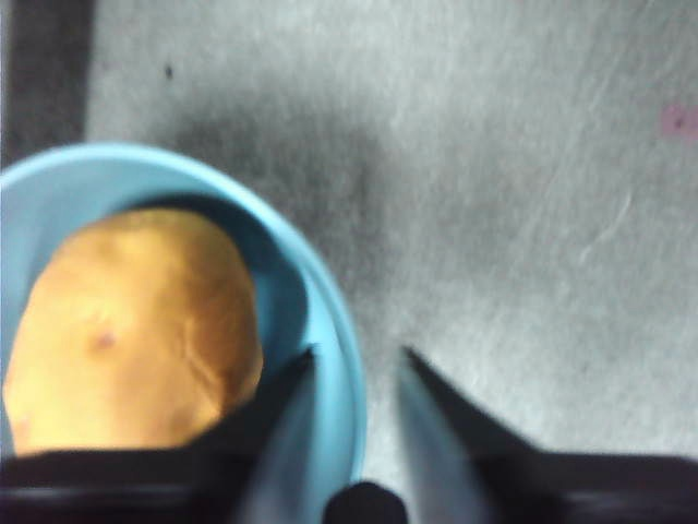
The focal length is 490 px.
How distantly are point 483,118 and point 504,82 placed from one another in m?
0.01

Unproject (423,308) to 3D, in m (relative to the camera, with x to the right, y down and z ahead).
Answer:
(0.021, 0.016, 0.160)

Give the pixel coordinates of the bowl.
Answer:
[328,317]

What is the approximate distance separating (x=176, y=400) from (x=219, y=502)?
5.6cm

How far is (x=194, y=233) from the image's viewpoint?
12.6 centimetres

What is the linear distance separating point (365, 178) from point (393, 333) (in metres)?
0.05

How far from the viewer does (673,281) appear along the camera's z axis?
0.15m

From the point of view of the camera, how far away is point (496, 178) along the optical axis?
0.15m

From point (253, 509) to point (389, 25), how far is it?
13.9cm

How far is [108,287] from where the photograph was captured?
114 millimetres

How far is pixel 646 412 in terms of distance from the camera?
0.497 ft

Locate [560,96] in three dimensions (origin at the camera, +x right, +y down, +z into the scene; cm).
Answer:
(6.0, -4.9, 14.8)

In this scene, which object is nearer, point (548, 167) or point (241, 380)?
point (241, 380)

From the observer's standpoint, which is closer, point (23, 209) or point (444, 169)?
point (23, 209)

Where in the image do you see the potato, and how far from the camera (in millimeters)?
[132, 329], 112 millimeters

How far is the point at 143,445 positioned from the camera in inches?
4.27

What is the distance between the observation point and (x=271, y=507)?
0.09 metres

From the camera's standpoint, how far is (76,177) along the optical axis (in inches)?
4.79
